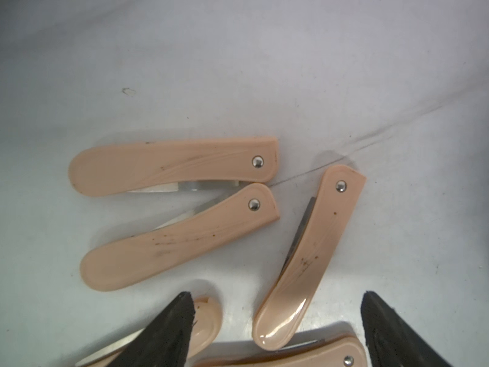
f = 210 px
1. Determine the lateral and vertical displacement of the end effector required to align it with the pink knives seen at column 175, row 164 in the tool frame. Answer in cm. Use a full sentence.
To line the gripper up with the pink knives seen at column 175, row 164 in its own frame, it should move 4.6 centimeters left and 5.2 centimeters up.
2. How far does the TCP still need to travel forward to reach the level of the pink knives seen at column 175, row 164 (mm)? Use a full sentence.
The remaining forward travel before the fingers are even with the pink knives seen at column 175, row 164 is 29 millimeters.
